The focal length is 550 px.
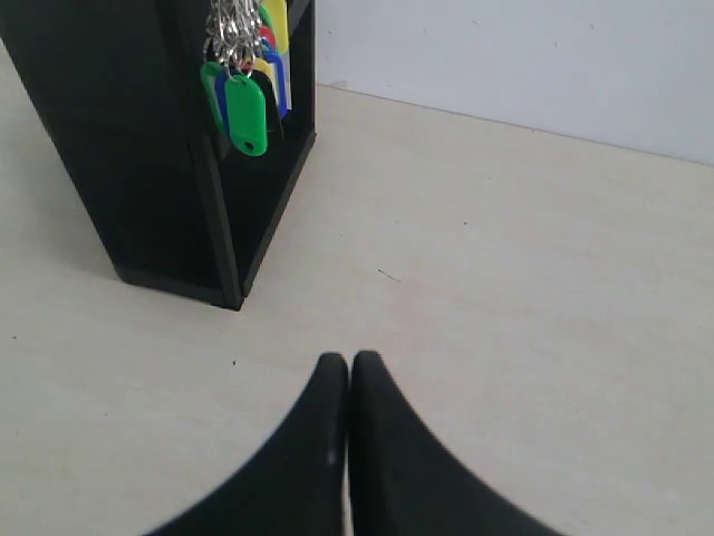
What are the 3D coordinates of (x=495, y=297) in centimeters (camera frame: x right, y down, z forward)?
(12.2, 4.5, 47.7)

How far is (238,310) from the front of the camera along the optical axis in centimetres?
45.4

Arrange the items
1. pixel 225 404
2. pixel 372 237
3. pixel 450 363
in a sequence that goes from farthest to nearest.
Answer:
pixel 372 237, pixel 450 363, pixel 225 404

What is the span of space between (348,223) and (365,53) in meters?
0.206

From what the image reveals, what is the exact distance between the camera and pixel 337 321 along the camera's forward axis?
454mm

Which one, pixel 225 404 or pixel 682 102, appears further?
pixel 682 102

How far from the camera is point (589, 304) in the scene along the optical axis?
478mm

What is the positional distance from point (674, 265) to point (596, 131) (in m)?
0.169

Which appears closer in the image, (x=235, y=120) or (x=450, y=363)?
(x=235, y=120)

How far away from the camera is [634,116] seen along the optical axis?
0.572 m

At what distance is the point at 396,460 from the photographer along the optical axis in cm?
7.6

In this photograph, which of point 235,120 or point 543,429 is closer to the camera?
point 235,120

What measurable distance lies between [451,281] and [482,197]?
0.114 meters

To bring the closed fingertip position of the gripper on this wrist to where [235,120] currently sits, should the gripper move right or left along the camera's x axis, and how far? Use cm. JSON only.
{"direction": "left", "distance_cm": 6.3}

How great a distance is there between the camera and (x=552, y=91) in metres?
0.574

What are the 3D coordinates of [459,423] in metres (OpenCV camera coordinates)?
(0.076, 0.131, 0.406)

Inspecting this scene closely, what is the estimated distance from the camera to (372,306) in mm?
465

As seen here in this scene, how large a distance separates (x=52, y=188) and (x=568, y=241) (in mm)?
492

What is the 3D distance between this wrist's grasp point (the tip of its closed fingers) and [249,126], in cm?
20.6

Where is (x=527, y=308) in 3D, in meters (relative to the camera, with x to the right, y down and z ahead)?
(0.147, 0.054, 0.472)

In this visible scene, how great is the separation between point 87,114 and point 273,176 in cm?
21.8

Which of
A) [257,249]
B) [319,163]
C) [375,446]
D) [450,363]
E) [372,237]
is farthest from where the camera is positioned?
[319,163]

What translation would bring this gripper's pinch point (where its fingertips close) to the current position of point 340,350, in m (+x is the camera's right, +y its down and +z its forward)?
(-0.011, 0.051, 0.318)

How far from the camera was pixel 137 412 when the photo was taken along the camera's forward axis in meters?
0.398

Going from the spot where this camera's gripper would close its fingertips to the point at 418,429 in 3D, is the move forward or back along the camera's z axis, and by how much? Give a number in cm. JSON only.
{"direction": "back", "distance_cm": 3.5}

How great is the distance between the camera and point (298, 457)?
0.250 ft

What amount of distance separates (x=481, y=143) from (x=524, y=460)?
338mm
